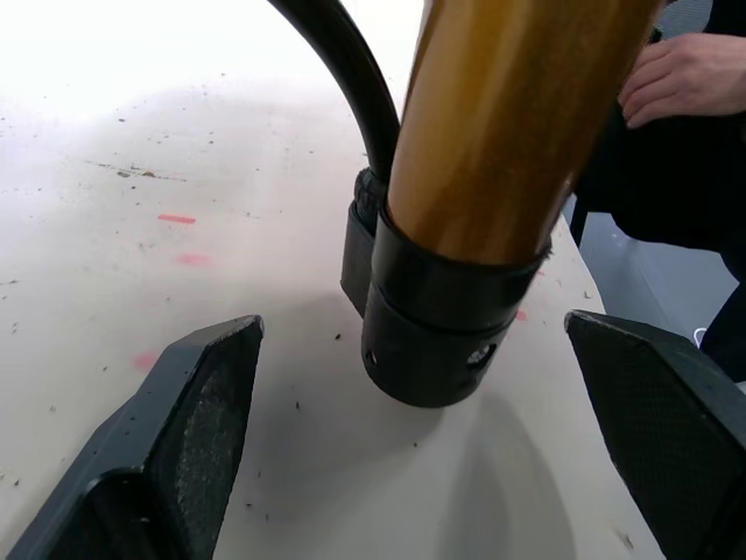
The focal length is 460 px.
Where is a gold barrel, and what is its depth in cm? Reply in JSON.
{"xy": [516, 78], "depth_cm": 5.1}
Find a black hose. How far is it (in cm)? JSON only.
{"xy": [322, 22], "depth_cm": 6.4}
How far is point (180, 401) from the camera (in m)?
0.063
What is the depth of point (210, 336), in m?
0.080
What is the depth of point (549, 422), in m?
0.101
